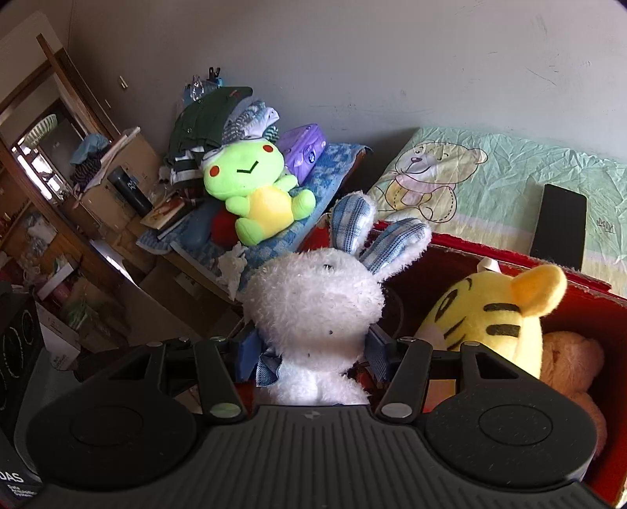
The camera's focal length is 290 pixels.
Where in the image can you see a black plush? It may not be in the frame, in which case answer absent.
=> absent
Is there a red box in view? (yes/no)
=> yes
What's the 3D distance the spot at pixel <461, 141> to the spot at pixel <127, 52> (inches)? No need to be exact. Don't use digits.
=> fifty-five inches
What depth would a depth sensor at the camera report for the green frog plush (inches)? No need to be exact. Don't use digits. It may not be in the frame, in which case answer absent.
=> eighteen inches
What's the range from the camera to the spot at pixel <343, 154> (inches)? No need to be exact. Don't use digits.
=> twenty-three inches
Locate a white rabbit plush with one point. It may not be in the frame, in which case answer absent.
=> <314, 309>
